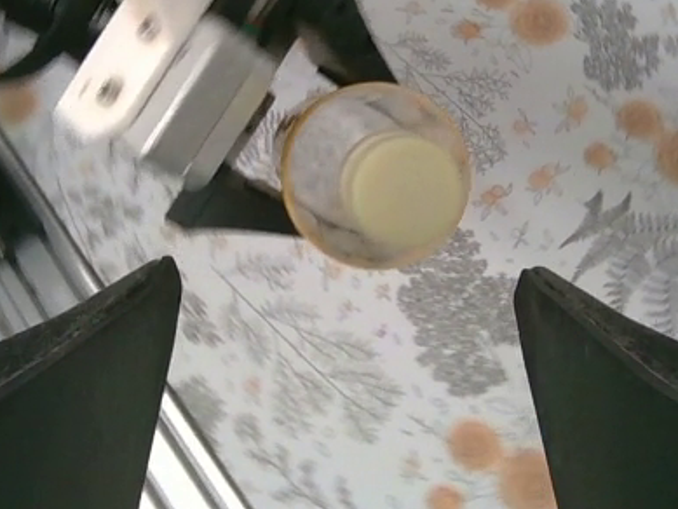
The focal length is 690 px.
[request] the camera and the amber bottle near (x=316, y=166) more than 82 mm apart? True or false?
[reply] True
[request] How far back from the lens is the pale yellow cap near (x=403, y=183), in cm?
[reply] 17.9 cm
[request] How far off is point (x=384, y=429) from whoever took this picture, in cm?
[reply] 45.6 cm
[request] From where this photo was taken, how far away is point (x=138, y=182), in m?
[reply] 0.538 m
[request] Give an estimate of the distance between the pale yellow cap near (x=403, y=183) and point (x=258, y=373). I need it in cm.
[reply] 32.7 cm
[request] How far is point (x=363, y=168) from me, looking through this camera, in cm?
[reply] 17.7 cm
